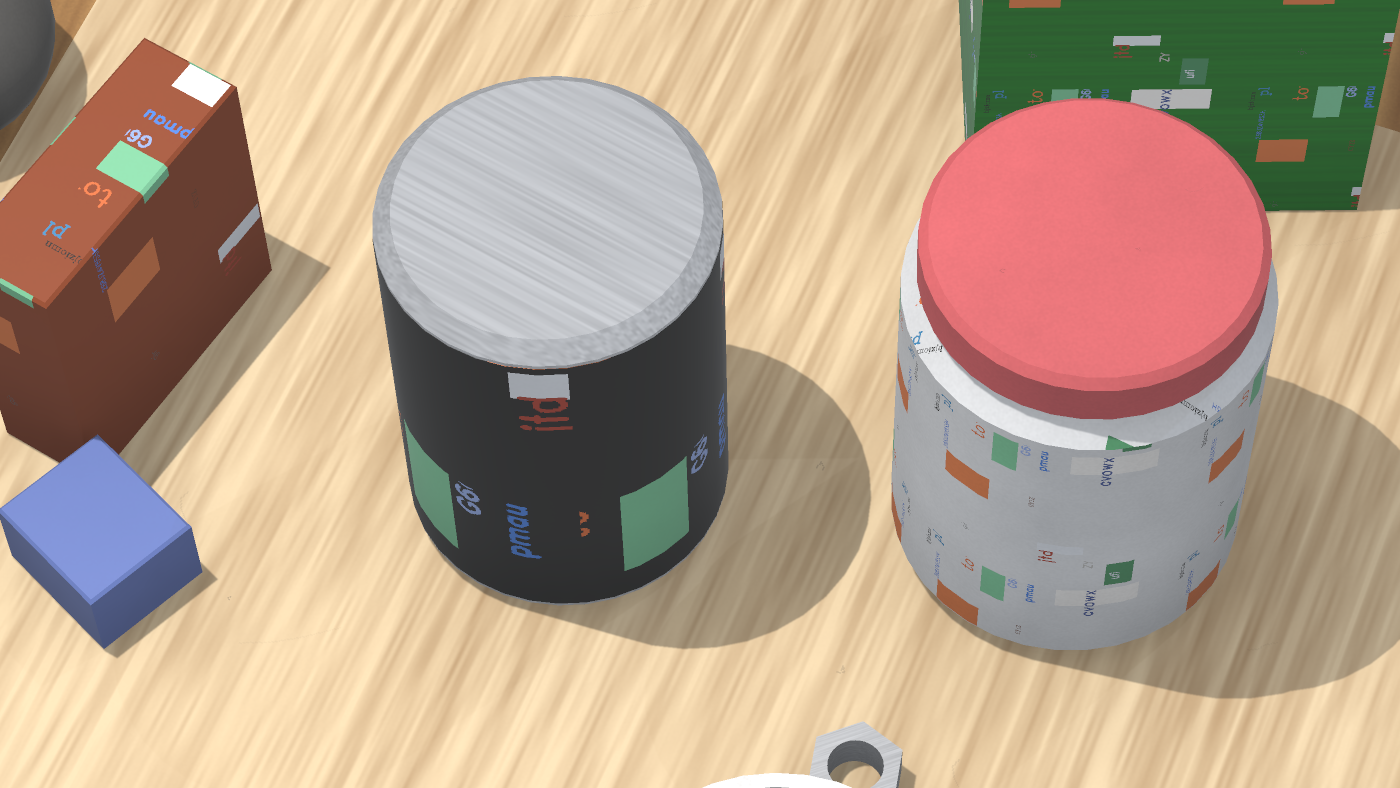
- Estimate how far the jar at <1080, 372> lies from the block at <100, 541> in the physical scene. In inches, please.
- 9.2 in.
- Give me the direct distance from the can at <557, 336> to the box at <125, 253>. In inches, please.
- 4.8 in.
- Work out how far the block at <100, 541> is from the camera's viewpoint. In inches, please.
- 36.0 in.
